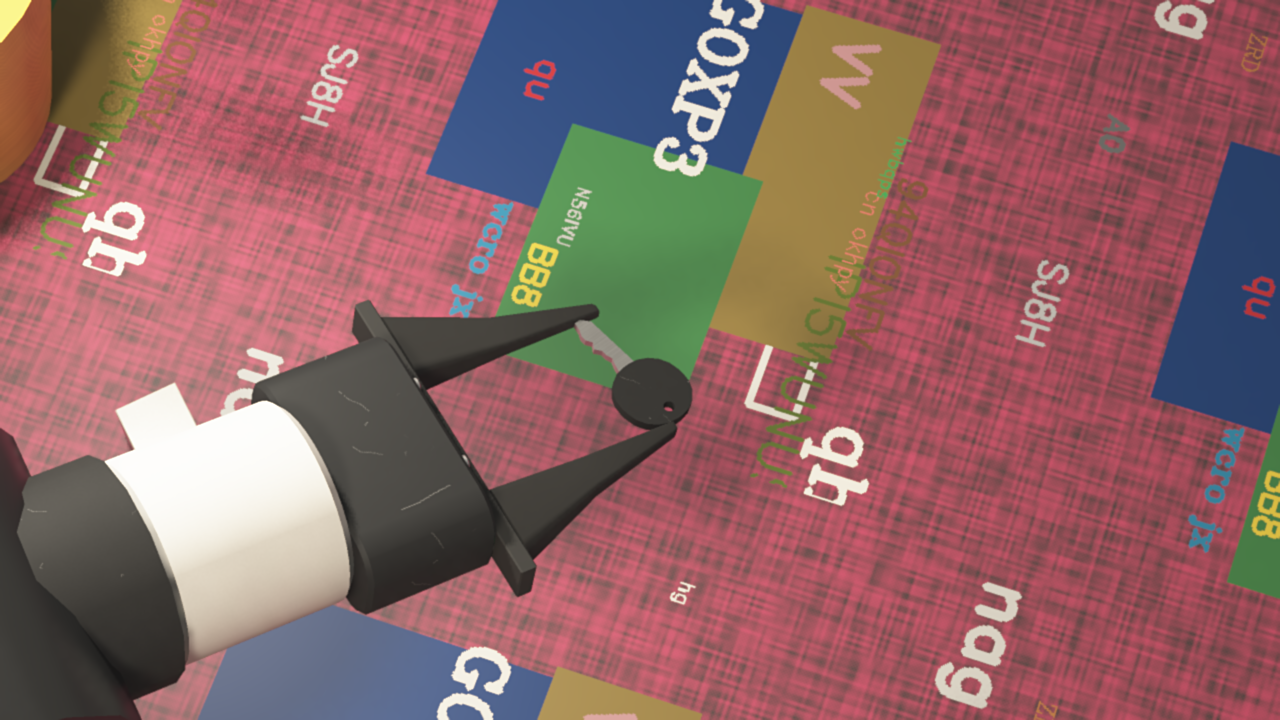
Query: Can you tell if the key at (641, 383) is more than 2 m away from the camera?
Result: Nope
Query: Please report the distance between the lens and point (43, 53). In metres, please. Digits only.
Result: 1.37
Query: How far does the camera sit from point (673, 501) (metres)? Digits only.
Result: 1.36
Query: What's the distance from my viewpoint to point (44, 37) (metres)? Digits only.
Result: 1.36
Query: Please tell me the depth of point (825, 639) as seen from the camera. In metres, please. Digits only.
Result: 1.34
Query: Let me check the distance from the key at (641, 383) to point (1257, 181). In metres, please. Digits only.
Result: 0.36
